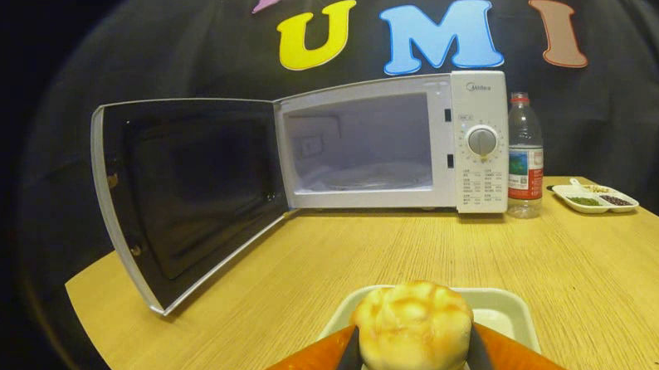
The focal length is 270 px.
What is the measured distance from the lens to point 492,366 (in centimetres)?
6.7

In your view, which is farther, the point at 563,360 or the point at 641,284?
the point at 641,284

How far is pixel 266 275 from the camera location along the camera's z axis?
32.3cm

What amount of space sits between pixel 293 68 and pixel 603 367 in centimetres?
107.3

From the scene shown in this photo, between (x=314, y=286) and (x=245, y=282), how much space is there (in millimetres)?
102

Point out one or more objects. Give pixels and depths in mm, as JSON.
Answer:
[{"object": "bun", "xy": [413, 333], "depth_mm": 98}]

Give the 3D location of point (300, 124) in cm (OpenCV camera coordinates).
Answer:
(-5.9, -13.1, 50.3)

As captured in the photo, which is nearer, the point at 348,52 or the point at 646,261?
the point at 646,261

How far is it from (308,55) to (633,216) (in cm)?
103.3

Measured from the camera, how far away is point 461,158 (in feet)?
1.159

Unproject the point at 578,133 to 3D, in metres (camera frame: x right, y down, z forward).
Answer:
(0.666, -0.208, 0.512)

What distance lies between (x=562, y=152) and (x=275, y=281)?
785mm

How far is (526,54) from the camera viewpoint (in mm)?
536

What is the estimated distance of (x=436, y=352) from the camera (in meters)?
0.090

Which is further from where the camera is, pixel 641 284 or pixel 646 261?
pixel 646 261

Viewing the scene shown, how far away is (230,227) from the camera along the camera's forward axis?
0.383 meters

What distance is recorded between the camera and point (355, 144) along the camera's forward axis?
49.3 centimetres

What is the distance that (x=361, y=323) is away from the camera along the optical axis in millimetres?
123
